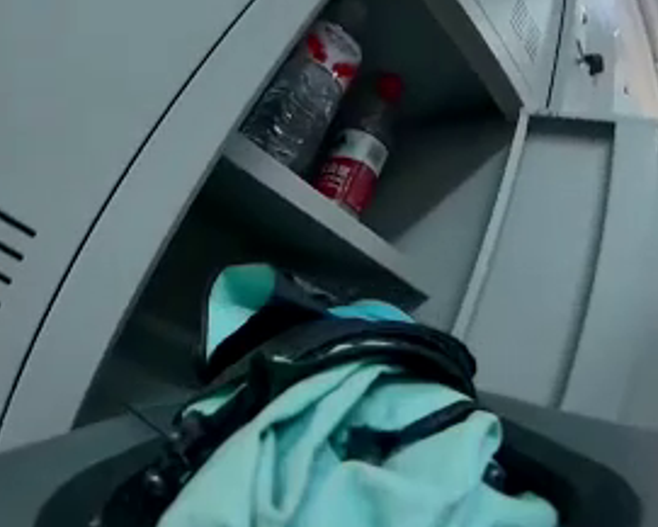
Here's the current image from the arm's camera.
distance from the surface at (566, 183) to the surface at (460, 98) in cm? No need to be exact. approximately 18 cm
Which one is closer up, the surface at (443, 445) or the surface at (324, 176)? the surface at (443, 445)
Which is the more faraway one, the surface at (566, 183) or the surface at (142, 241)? the surface at (566, 183)
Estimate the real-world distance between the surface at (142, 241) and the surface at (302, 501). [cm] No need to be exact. approximately 13 cm
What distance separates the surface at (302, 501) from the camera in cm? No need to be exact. approximately 8 cm
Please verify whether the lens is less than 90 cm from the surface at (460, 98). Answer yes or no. yes
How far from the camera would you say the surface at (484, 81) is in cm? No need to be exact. approximately 34 cm
